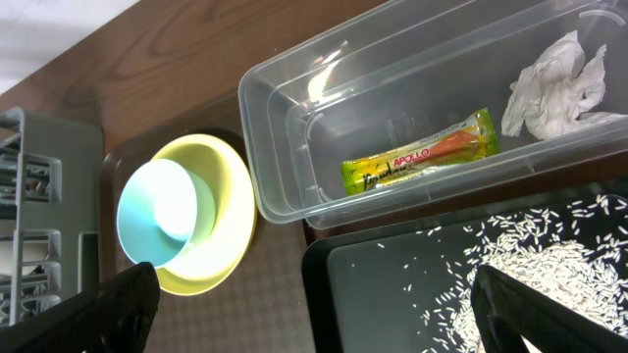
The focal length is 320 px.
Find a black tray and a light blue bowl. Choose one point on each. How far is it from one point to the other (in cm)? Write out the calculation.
Black tray: at (365, 318), depth ≈ 29.3 cm
Light blue bowl: at (167, 206), depth ≈ 40.1 cm
Gap in the image plane ≈ 25.0 cm
Depth gap = 40.1 − 29.3 = 10.8 cm
Straight-line distance = √(gap in the image plane² + depth gap²) = √(25.0² + 10.8²) = 27.2 cm
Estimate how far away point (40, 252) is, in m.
0.377
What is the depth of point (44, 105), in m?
0.566
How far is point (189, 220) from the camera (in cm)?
39.0
